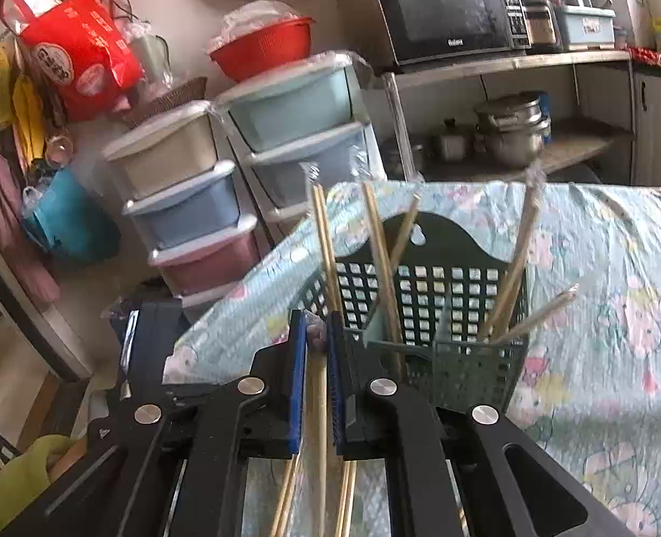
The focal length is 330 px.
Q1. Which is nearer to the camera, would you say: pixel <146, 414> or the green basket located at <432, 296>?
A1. Going with pixel <146, 414>.

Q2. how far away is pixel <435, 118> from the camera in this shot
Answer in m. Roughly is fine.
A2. Roughly 1.08 meters.

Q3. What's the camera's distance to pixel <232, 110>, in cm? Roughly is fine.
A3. 69 centimeters from the camera.

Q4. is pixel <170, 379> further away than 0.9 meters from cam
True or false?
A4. false

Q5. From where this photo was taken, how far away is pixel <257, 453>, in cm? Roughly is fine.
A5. Its depth is about 7 centimeters.

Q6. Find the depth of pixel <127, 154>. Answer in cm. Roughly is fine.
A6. That's 67 centimeters.

